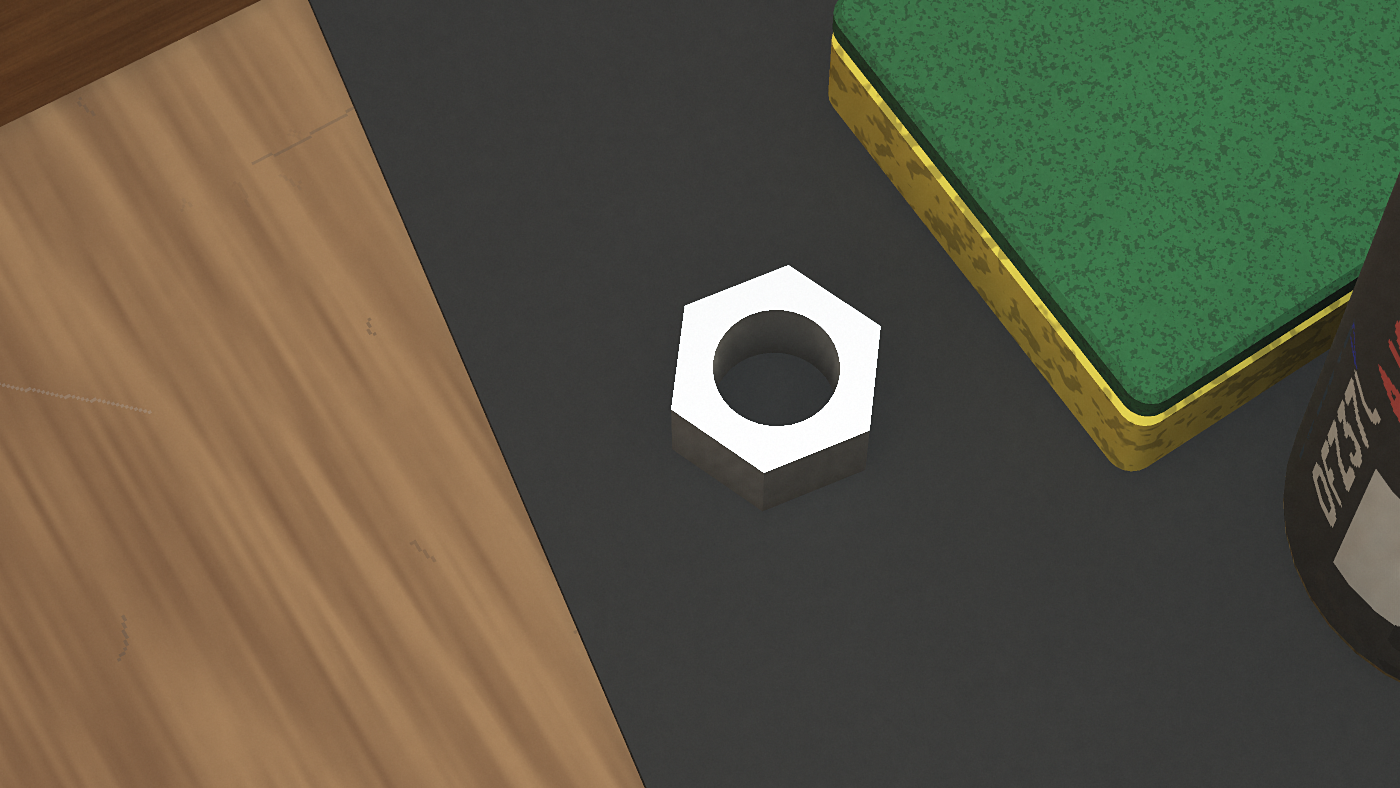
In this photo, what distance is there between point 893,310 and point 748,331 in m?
0.023

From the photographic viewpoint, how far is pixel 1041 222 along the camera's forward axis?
451mm

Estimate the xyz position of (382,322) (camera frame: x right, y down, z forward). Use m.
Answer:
(-0.043, -0.010, 0.476)

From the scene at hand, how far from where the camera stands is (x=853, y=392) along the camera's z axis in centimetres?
45.4

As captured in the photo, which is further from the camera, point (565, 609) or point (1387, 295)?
point (565, 609)

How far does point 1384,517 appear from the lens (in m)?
0.416

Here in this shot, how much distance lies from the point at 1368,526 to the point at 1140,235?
2.04 inches

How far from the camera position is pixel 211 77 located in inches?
19.33

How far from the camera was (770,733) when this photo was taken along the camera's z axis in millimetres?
450

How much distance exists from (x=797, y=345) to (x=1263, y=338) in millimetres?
62

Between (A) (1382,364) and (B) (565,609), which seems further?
(B) (565,609)

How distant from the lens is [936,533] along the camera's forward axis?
1.513ft

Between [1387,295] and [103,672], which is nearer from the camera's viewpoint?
[1387,295]

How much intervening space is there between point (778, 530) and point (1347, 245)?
0.082 metres

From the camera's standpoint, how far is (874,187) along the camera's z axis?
481mm

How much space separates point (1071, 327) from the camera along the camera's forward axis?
1.469ft

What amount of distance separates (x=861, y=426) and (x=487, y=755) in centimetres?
6.4

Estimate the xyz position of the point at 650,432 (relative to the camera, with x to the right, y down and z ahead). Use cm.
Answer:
(-0.7, 0.5, 46.7)

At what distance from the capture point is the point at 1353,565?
1.419ft

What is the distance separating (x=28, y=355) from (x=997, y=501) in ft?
0.431

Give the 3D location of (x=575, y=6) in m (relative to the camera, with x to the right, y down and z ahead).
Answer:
(-0.017, -0.054, 0.493)
